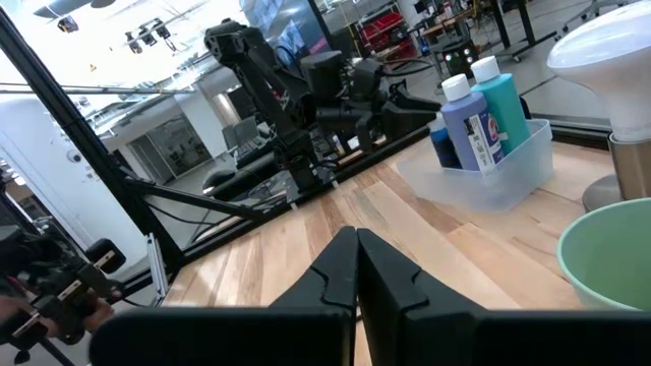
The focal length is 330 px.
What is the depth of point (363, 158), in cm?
81.4
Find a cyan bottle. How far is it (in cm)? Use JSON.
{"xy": [495, 85], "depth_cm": 37.6}
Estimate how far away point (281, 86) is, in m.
0.626
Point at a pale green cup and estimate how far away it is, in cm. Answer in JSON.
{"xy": [604, 244], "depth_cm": 18.1}
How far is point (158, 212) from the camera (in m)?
0.792
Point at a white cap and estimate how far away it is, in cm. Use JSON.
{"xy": [455, 85], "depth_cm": 36.8}
